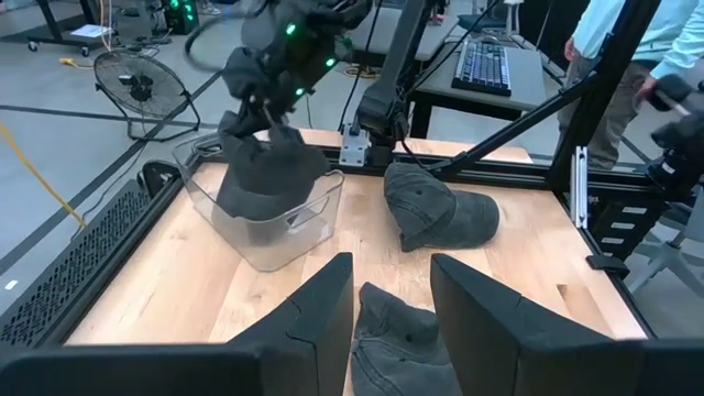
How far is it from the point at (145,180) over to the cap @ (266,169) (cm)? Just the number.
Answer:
33.9
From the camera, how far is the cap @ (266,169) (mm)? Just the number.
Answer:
454
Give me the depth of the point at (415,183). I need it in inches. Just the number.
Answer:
22.4
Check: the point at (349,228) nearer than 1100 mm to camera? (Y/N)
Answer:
Y
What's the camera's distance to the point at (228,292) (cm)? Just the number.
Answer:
48.0
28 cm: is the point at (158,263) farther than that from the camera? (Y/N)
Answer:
Y
